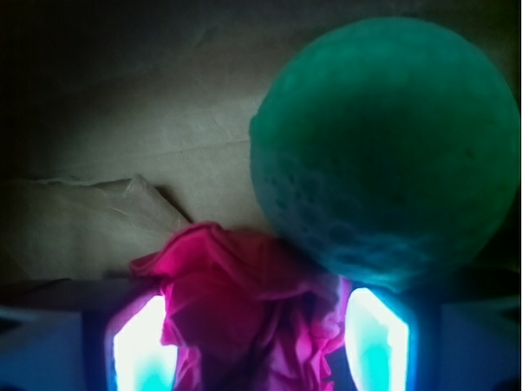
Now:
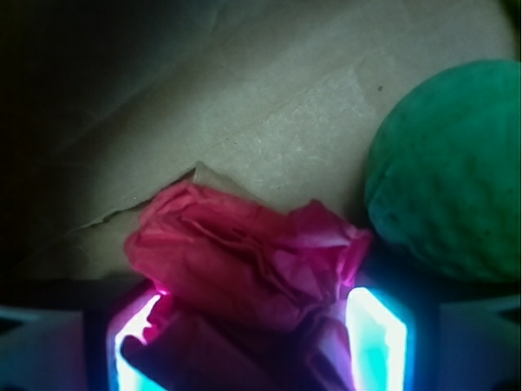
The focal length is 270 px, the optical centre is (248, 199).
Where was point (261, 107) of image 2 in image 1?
[222, 135]
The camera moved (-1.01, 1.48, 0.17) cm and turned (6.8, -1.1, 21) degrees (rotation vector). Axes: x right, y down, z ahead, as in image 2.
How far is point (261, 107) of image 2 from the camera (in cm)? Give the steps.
Same point in image 1: (222, 135)
Lens distortion: small
Corrected for the turn = (222, 135) rotated by (-6.8, 1.1, -21) degrees = (213, 180)
Shift in y = 180 − 107 = 73 px
Pixels from centre = 180 − 199 = -19 px
Depth = (focal length × move down − pixels from centre × move ahead) / shift = (270 × 1.48 − (-19) × 0.17) / 73 = (399.6 − (-3.23)) / 73 = 402.83 / 73 = 5.5 cm
